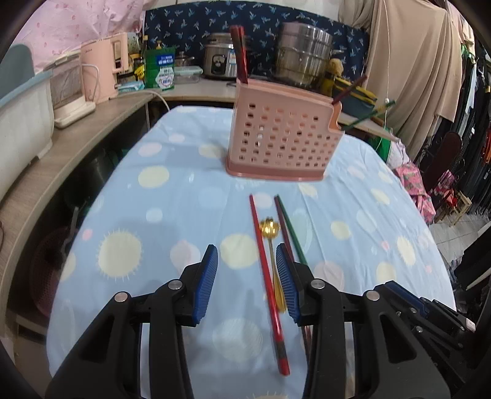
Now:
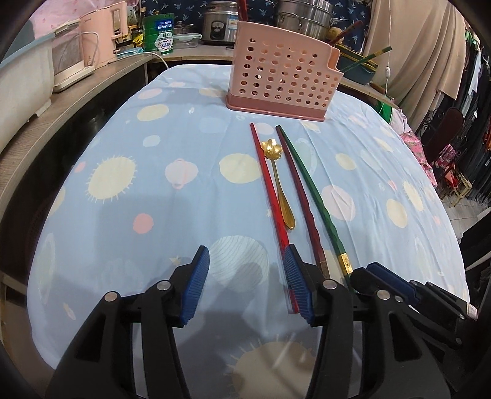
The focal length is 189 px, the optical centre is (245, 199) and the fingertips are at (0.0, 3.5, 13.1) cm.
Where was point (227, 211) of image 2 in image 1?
[227, 297]
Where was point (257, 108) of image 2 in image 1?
[256, 173]
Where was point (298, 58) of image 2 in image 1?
[299, 123]
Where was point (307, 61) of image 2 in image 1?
[307, 125]
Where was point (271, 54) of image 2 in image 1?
[271, 121]
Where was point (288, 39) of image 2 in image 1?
[288, 103]
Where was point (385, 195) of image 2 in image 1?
[376, 259]
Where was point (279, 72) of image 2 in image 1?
[279, 138]
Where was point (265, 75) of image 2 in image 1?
[265, 142]
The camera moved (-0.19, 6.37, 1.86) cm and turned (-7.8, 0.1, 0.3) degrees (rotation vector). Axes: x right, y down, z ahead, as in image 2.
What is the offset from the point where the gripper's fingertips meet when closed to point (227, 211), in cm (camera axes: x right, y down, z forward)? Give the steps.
In image 1: (227, 297)
Lens distortion: too large to triangulate
Depth ~ 16.6 cm
Right of the camera = (x - centre x) * depth / focal length = (227 - 245) * 16.6 / 189 = -1.6 cm
Down from the camera = (y - centre y) * depth / focal length = (211 - 199) * 16.6 / 189 = 1.1 cm
From the fingertips = (right, down, depth) - fingertips = (-1.6, 1.1, 16.6) - (0.0, 3.5, 13.1) = (-1.6, -2.4, 3.5) cm
Would the fingertips close on that exact spot? no
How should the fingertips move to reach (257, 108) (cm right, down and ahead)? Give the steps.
In image 1: (256, 173)
Lens distortion: too large to triangulate
Depth ~ 28.0 cm
Right of the camera ~ 1.8 cm
Down from the camera ~ -14.5 cm
From the fingertips = (right, down, depth) - fingertips = (1.8, -14.5, 28.0) - (0.0, 3.5, 13.1) = (1.8, -18.0, 14.9) cm
Would the fingertips close on that exact spot? no
